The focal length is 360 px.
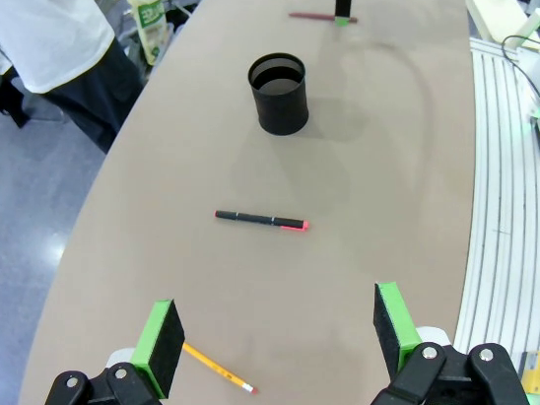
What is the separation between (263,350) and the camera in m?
0.434

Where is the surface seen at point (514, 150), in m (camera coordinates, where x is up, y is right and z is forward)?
(0.111, 0.522, 0.634)

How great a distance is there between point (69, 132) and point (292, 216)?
1.942m

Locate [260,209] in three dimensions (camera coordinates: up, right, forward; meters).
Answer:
(-0.010, -0.013, 0.513)

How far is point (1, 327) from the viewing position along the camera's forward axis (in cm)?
148.0

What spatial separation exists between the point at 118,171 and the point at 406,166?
0.467m

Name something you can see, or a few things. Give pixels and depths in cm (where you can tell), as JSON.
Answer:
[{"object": "holder", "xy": [279, 92]}, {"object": "black pen", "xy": [261, 220], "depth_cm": 49.7}, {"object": "pencil", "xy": [219, 368], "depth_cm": 42.5}]

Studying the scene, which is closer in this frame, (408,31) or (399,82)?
(399,82)

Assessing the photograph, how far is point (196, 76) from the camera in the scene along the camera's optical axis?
63.6 cm

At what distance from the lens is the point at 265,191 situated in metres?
0.523

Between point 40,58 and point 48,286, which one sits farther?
point 48,286

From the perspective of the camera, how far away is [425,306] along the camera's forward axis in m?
0.427

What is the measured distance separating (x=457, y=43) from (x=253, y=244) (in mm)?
555

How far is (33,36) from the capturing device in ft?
2.386

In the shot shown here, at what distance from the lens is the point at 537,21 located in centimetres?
68.3

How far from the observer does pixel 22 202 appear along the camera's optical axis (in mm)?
1776

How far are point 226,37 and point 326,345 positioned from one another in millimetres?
593

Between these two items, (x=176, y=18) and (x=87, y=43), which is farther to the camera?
(x=176, y=18)
